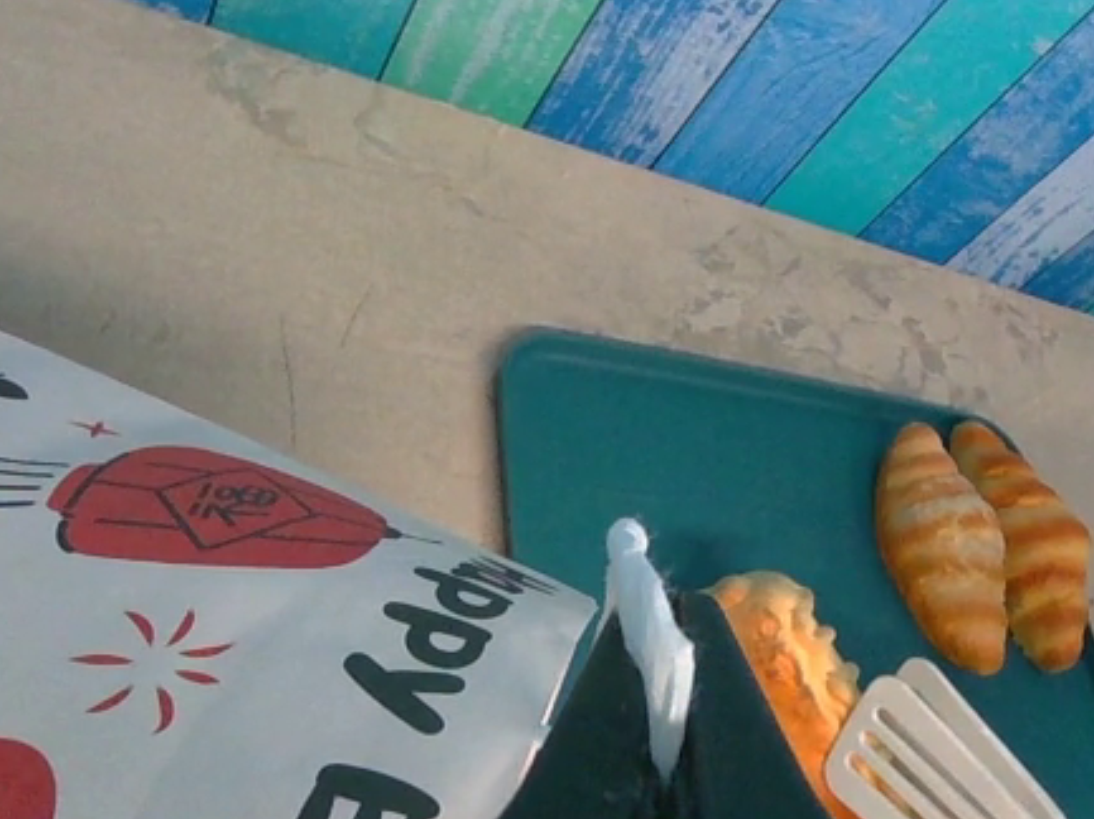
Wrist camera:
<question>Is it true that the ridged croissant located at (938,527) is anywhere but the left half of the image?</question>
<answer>Yes.</answer>
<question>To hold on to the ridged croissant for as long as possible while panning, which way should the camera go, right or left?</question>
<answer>Right.</answer>
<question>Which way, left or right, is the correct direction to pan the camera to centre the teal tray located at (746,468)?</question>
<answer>Right.</answer>
